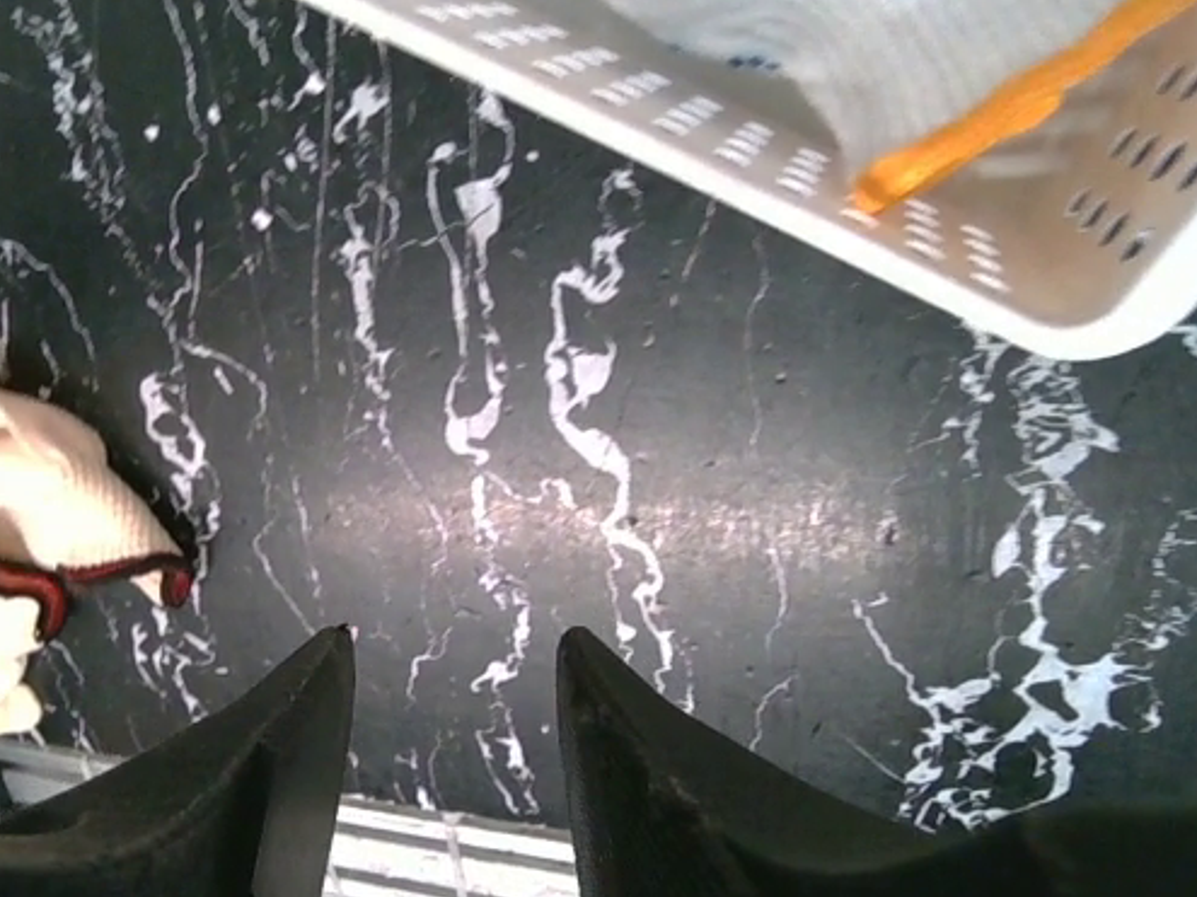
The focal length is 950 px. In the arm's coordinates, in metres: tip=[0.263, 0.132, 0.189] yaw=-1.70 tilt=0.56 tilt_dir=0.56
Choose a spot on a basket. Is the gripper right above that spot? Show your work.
Basket: at (1084, 255)
Where the gripper would land: (673, 361)
Gap right in the picture ~ 0.095 m
Gap up in the picture ~ 0.048 m
Picture right, in the arm's axes = (cos(yaw), sin(yaw)) = (cos(-1.70), sin(-1.70)) = (-0.129, -0.992)
Picture up, in the arm's axes = (-sin(yaw), cos(yaw)) = (0.992, -0.129)
Move = gap right * picture right + gap up * picture up = 0.095 * (-0.129, -0.992) + 0.048 * (0.992, -0.129) = (0.035, -0.100) m
Goal = tip + move = (0.263, 0.132) + (0.035, -0.100) = (0.298, 0.032) m
Distance to move = sqrt(0.035**2 + (-0.100)**2) = 0.106 m
Lined up (within 0.02 m)? 0.106 >= 0.02, so no
